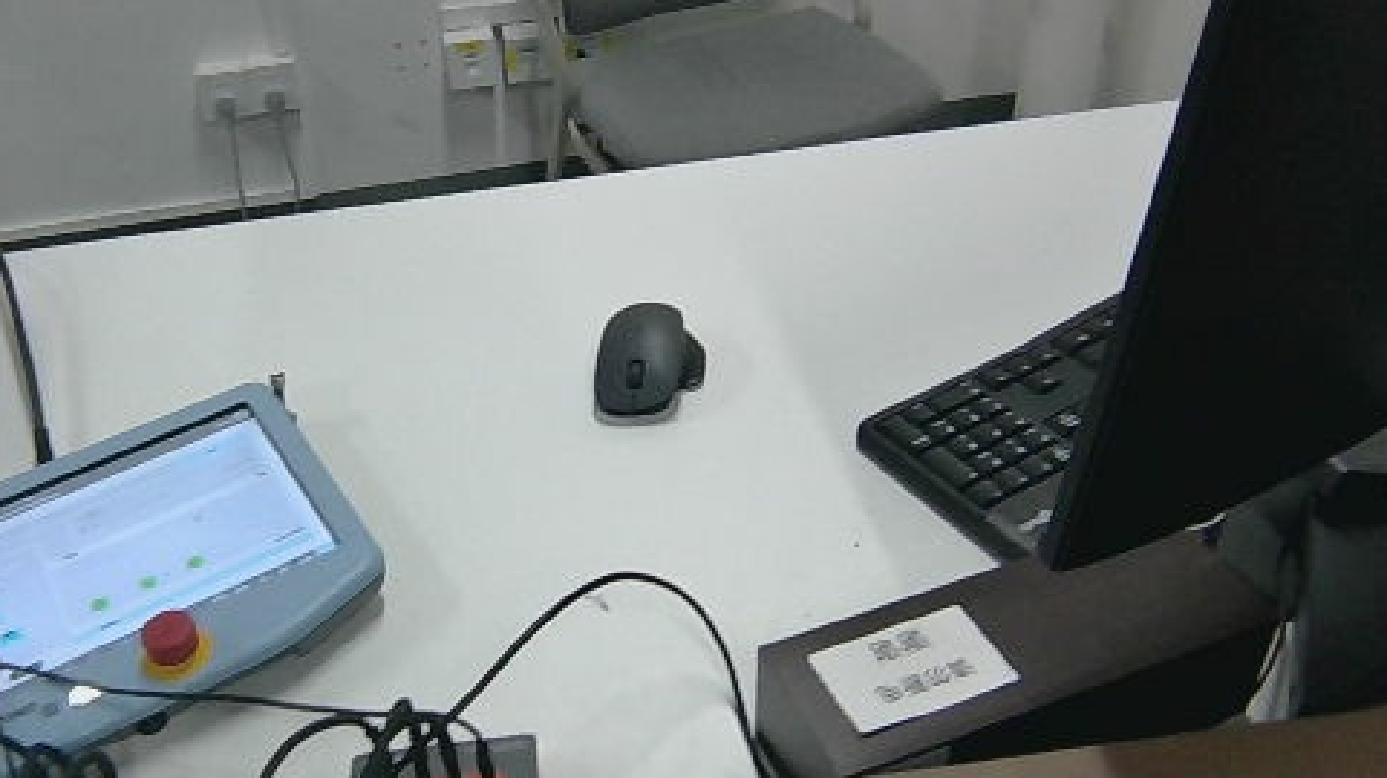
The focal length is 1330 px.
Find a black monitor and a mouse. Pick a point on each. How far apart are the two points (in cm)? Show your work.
Black monitor: pixel (1275, 335), depth ≈ 51.1 cm
Mouse: pixel (647, 358), depth ≈ 87.7 cm
Offset across the image ≈ 20.6 cm
Depth offset = 87.7 - 51.1 = 36.6 cm
Distance = sqrt(offset across the image^2 + depth offset^2) = sqrt(20.6^2 + 36.6^2) = 42.0 cm
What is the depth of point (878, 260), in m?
0.990
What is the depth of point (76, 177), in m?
2.431
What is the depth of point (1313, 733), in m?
0.520
